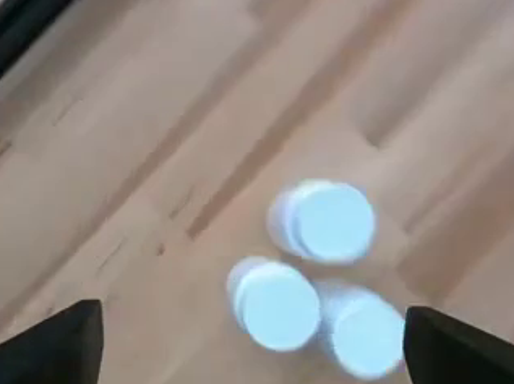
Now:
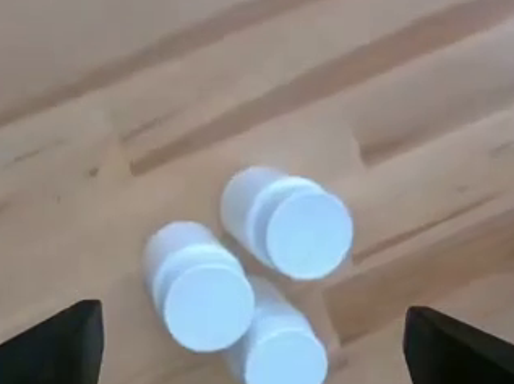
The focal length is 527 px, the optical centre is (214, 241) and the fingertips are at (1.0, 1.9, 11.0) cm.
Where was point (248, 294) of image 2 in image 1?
[308, 290]
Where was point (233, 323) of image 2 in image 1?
[306, 318]
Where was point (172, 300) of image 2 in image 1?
[247, 317]
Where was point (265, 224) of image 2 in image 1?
[297, 230]
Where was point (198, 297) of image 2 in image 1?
[266, 307]
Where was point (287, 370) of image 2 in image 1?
[373, 341]
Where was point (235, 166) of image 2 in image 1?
[269, 197]
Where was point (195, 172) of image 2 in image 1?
[239, 216]
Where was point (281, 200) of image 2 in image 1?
[301, 206]
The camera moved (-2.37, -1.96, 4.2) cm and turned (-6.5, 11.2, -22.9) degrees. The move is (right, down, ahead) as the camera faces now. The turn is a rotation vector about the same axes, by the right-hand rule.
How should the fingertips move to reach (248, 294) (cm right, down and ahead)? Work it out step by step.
Same point in image 1: (308, 290)
Lens distortion: small
Corrected for the turn = (308, 290) rotated by (6.5, -11.2, 22.9) degrees = (192, 243)
Parallax in x = 192 - 248 = -56 px
Pixels from centre = 192 - 214 = -22 px
Depth = (focal length · move right - pixels from centre · move ahead) / parallax = (527 · (-2.37) - (-22) · 4.2) / (-56) = (-1248.99 - (-92.4)) / (-56) = -1156.59 / (-56) = 20.7 cm
Right of the camera = (x - centre x) · depth / focal length = (248 - 214) · 20.7 / 527 = 1.3 cm
Down from the camera = (y - centre y) · depth / focal length = (294 - 241) · 20.7 / 527 = 2.1 cm
From the fingertips = (right, down, depth) - fingertips = (1.3, 2.1, 20.7) - (1.0, 1.9, 11.0) = (0.3, 0.2, 9.7) cm
Between the fingers? no
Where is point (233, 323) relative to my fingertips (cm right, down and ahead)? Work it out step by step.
Same point in image 1: (306, 318)
Lens distortion: small
Corrected for the turn = (306, 318) rotated by (6.5, -11.2, 22.9) degrees = (180, 267)
Parallax in y = 267 - 323 = -56 px
Pixels from centre = 267 - 241 = 26 px
Depth = (focal length · move down - pixels from centre · move ahead) / parallax = (527 · (-1.96) - 26 · 4.2) / (-56) = (-1032.92 - 109.2) / (-56) = -1142.12 / (-56) = 20.4 cm
Right of the camera = (x - centre x) · depth / focal length = (233 - 214) · 20.4 / 527 = 0.7 cm
Down from the camera = (y - centre y) · depth / focal length = (323 - 241) · 20.4 / 527 = 3.2 cm
From the fingertips = (right, down, depth) - fingertips = (0.7, 3.2, 20.4) - (1.0, 1.9, 11.0) = (-0.3, 1.3, 9.4) cm
Between the fingers? no
